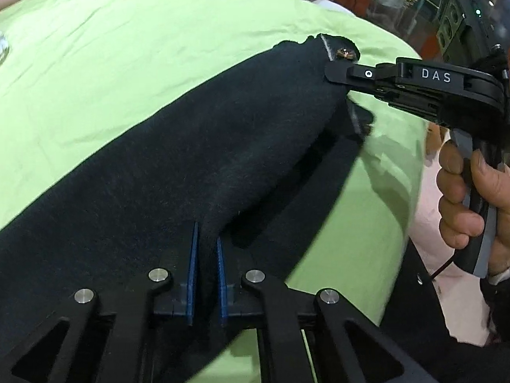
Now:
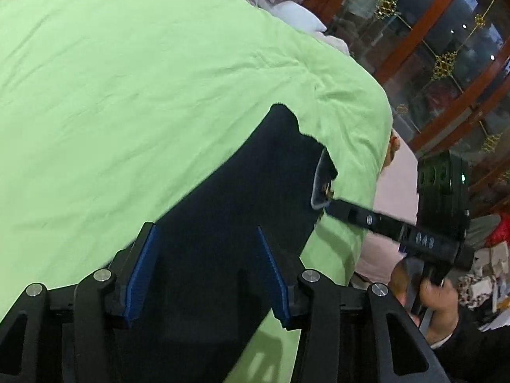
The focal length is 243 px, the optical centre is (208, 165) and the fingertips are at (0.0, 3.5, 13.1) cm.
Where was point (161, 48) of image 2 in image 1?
[201, 22]
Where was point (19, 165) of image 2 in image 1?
[76, 101]
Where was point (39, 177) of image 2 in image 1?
[94, 106]
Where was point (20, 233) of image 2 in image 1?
[68, 147]
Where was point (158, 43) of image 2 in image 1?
[198, 19]
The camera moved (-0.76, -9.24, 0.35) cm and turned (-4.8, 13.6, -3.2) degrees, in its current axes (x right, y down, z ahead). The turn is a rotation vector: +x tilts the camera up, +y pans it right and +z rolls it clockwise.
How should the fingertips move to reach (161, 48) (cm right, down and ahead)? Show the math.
Match in image 1: (201, 22)
Lens distortion: too large to triangulate
Depth by eye ≈ 27.9 cm
Right of the camera ≈ -6.0 cm
Down from the camera ≈ -14.9 cm
From the fingertips = (right, down, depth) − fingertips = (-6.0, -14.9, 27.9) − (0.0, 3.5, 13.1) = (-6.0, -18.4, 14.8) cm
Would closing now pinch that exact spot? no
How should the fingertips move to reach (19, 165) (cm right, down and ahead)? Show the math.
Match in image 1: (76, 101)
Lens distortion: too large to triangulate
Depth by eye ≈ 18.4 cm
Right of the camera ≈ -18.5 cm
Down from the camera ≈ 0.0 cm
From the fingertips = (right, down, depth) − fingertips = (-18.5, 0.0, 18.4) − (0.0, 3.5, 13.1) = (-18.5, -3.5, 5.3) cm
Would closing now pinch that exact spot? no
